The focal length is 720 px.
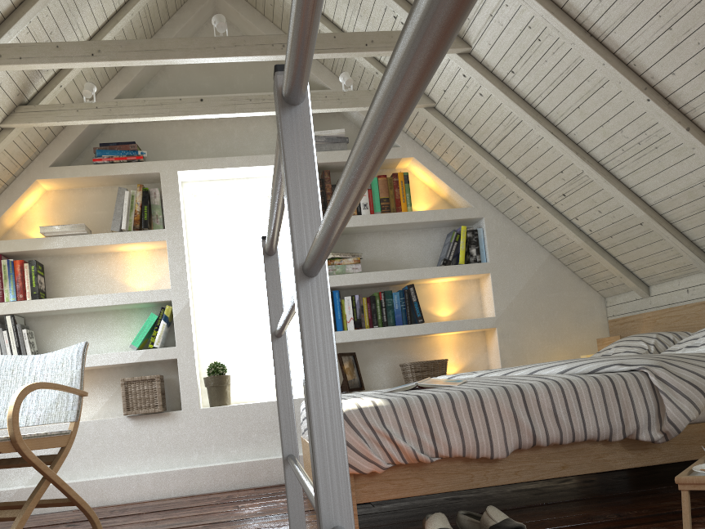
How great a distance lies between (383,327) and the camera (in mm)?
4085

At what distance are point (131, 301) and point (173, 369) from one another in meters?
0.47

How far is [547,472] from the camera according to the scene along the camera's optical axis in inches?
88.2

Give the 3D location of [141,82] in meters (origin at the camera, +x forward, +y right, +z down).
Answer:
(4.26, -1.21, -1.03)

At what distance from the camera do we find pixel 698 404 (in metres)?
2.19

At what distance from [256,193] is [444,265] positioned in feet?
3.97

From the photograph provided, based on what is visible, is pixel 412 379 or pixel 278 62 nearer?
pixel 412 379

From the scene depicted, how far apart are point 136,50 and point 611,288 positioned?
2.80 m

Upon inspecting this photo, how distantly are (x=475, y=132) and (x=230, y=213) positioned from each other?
5.16 ft

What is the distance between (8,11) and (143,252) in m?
1.52

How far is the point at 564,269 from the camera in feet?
14.1

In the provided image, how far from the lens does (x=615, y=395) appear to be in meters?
2.24

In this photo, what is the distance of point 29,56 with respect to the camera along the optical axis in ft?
9.58

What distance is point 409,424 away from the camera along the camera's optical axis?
2.14m

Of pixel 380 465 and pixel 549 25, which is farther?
pixel 549 25

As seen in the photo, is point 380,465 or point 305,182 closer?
point 305,182

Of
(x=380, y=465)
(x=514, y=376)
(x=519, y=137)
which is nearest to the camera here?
(x=380, y=465)

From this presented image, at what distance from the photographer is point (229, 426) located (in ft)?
12.7

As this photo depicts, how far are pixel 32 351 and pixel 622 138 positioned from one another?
311 cm

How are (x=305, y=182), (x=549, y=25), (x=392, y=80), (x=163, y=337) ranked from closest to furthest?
1. (x=392, y=80)
2. (x=305, y=182)
3. (x=549, y=25)
4. (x=163, y=337)

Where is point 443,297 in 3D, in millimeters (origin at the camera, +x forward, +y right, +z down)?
(4374, 556, 200)

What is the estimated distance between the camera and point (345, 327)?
410 cm

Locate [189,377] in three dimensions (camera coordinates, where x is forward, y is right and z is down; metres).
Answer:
(3.88, -0.89, 0.62)
